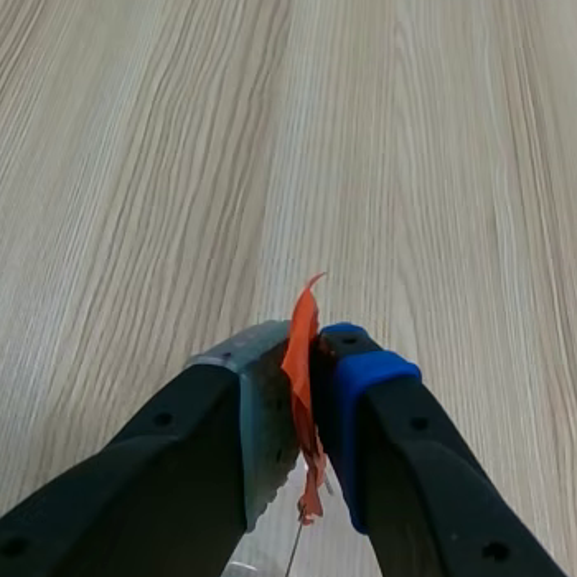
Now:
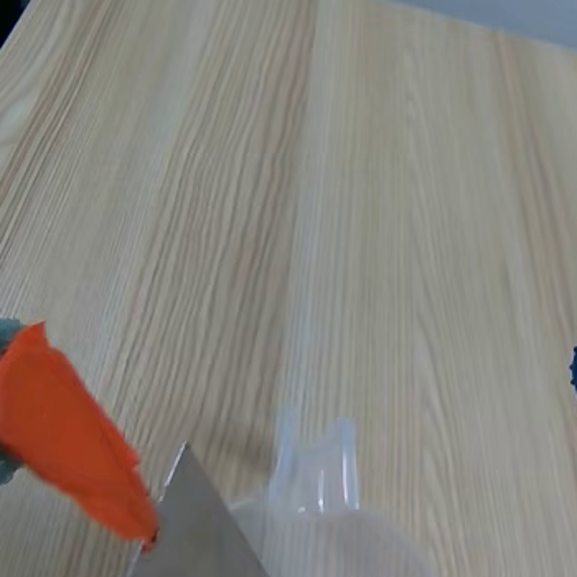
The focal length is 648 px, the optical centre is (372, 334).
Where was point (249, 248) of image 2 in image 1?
[222, 189]
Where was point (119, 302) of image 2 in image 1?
[81, 246]
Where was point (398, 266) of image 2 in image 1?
[379, 211]
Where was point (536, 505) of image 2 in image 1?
[511, 464]
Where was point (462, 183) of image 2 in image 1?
[451, 123]
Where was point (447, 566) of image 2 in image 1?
hidden
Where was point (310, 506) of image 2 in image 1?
moved
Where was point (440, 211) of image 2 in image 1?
[427, 153]
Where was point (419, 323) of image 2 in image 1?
[399, 273]
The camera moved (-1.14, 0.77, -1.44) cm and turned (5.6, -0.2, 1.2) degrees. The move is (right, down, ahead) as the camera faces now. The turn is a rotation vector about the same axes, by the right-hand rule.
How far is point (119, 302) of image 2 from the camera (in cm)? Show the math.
Match in image 1: (81, 246)
Lens distortion: small
Corrected for the turn = (81, 246) rotated by (-5.6, 0.2, -1.2) degrees = (85, 316)
Parallax in x = 85 - 119 = -34 px
Pixels from centre = 85 - 372 = -287 px
Depth = (focal length * move right - pixels from centre * move ahead) / parallax = (648 * (-1.14) - (-287) * (-1.44)) / (-34) = (-738.72 - 413.28) / (-34) = -1152 / (-34) = 33.9 cm
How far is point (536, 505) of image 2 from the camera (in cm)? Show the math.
Match in image 1: (511, 464)
Lens distortion: small
Corrected for the turn = (511, 464) rotated by (-5.6, 0.2, -1.2) degrees = (520, 528)
Parallax in y = 528 - 505 = 23 px
Pixels from centre = 528 - 334 = 194 px
Depth = (focal length * move down - pixels from centre * move ahead) / parallax = (648 * 0.77 - 194 * (-1.44)) / 23 = (498.96 - (-279.36)) / 23 = 778.32 / 23 = 33.8 cm
